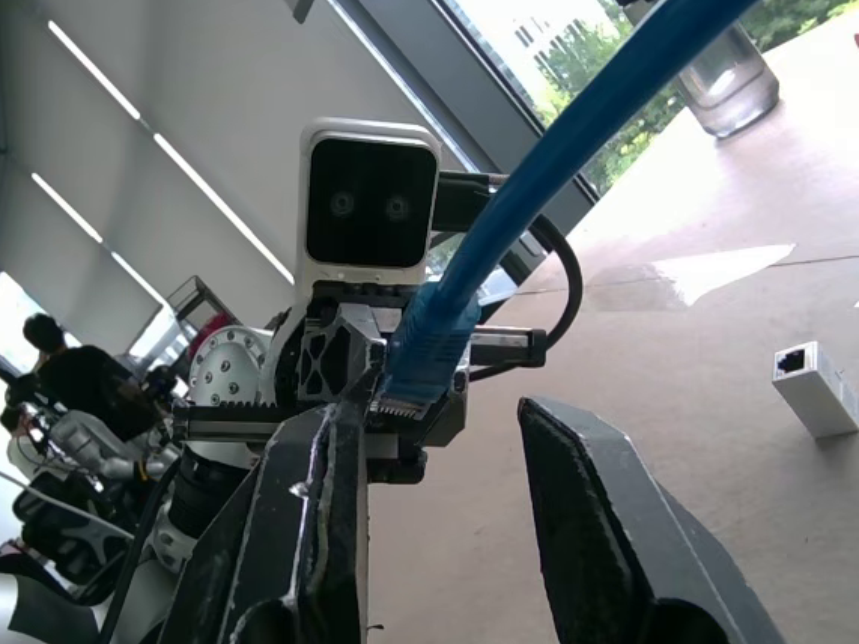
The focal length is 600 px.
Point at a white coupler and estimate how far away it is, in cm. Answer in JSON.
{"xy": [814, 390], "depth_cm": 23.2}
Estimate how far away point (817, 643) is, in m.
0.187
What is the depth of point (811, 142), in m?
0.439
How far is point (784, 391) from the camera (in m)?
0.240
